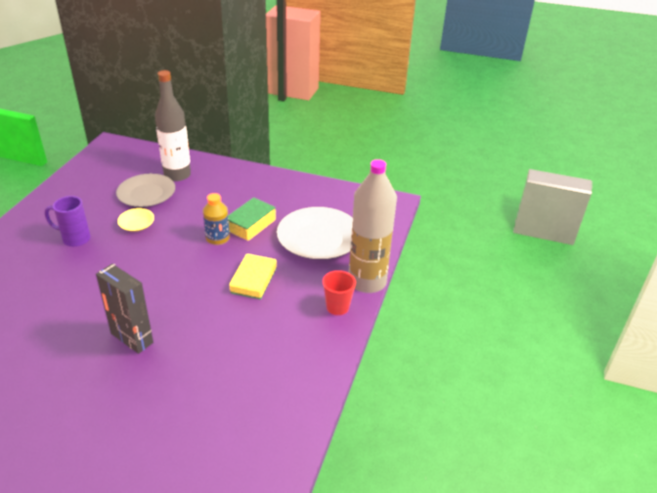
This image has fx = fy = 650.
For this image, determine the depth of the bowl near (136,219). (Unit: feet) about 5.4ft
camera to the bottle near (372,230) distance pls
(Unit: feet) about 4.5ft
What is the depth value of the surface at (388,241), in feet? about 4.6ft
